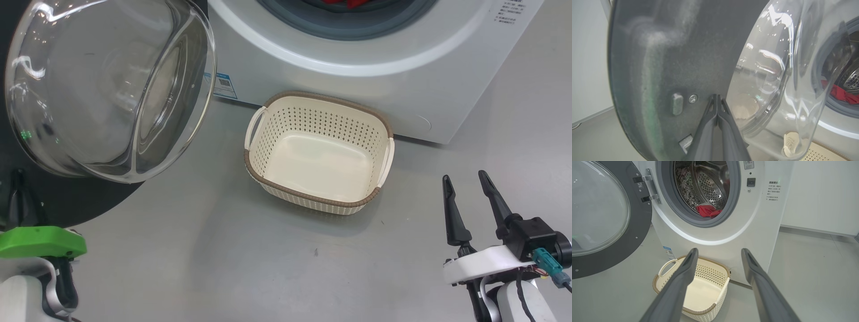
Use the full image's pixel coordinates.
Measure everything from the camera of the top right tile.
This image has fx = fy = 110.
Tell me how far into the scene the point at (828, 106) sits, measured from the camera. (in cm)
36.0 centimeters
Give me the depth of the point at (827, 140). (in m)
0.381 meters
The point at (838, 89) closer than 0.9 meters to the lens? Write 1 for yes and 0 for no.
1
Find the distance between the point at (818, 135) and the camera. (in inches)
15.6 inches
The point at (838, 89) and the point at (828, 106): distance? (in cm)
7.9 centimeters
